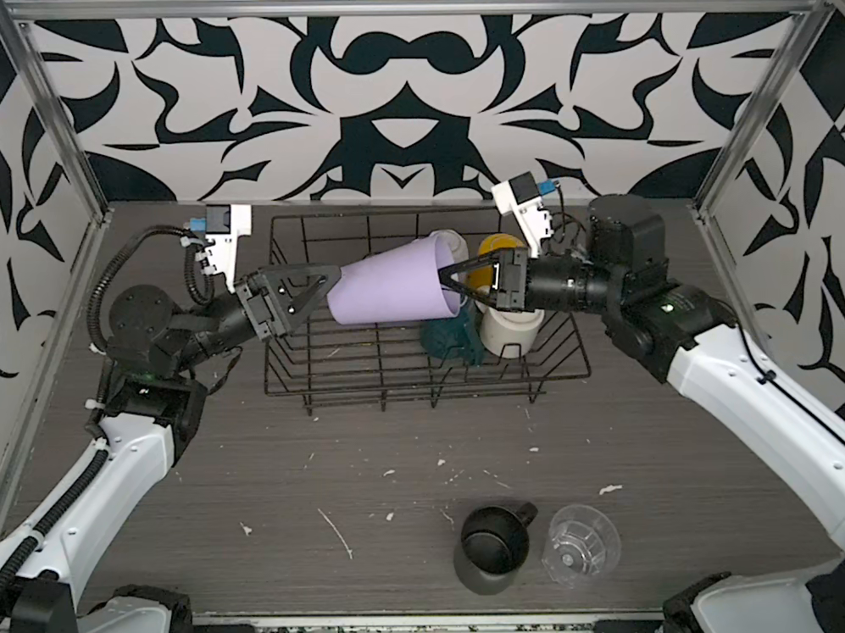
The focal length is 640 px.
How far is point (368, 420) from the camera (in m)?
0.956
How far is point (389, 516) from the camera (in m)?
0.863
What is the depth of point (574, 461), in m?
0.909
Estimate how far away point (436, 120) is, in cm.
114.7
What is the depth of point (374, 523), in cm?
86.1
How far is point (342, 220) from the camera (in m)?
1.066
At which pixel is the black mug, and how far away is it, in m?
(493, 541), 0.835 m
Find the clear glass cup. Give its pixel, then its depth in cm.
(583, 546), 83.2 cm
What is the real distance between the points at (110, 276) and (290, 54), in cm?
62.5
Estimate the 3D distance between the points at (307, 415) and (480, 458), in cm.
25.9
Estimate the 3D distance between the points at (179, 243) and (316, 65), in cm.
52.8
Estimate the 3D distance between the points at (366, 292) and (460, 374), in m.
0.314
